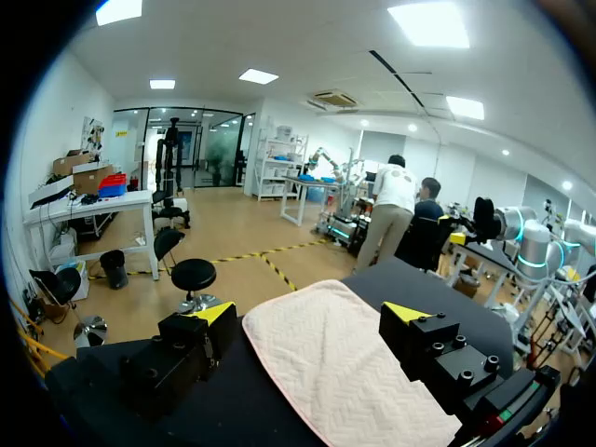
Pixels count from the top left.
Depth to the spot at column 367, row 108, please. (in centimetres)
293 centimeters
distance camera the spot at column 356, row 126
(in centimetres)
407 centimeters
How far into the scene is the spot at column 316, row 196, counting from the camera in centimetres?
464 centimeters
